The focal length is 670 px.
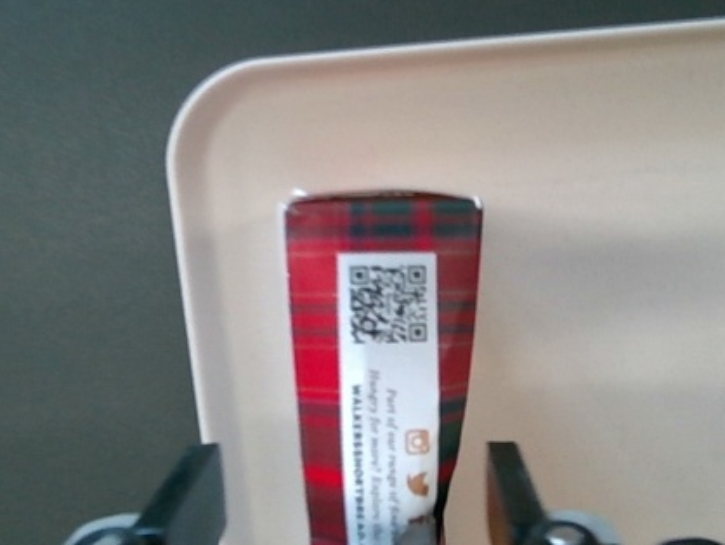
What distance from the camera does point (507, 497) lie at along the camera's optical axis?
127mm

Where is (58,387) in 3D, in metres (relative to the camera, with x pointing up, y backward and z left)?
(-0.040, -0.241, 0.106)

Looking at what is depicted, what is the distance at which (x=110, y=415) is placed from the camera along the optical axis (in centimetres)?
24.2

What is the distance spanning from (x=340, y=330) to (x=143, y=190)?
0.127 meters

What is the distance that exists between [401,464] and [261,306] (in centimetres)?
11.3

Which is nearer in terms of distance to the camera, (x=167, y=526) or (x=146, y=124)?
(x=167, y=526)

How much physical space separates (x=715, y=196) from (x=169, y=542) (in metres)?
0.207

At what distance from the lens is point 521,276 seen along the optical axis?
0.235 m

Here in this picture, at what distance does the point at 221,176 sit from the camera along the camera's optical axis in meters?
0.230

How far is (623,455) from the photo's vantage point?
9.54 inches

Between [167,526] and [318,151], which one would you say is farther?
[318,151]

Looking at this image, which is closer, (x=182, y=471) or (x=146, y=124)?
(x=182, y=471)

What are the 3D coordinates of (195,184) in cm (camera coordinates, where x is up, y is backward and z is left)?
(3.0, -22.9, 5.6)

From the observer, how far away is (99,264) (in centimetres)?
23.6

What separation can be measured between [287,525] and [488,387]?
8.7 cm

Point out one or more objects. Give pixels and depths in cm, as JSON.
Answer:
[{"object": "tray", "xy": [705, 257], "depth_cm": 23.4}]

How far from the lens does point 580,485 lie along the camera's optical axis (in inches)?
9.58

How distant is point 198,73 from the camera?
22.8 cm
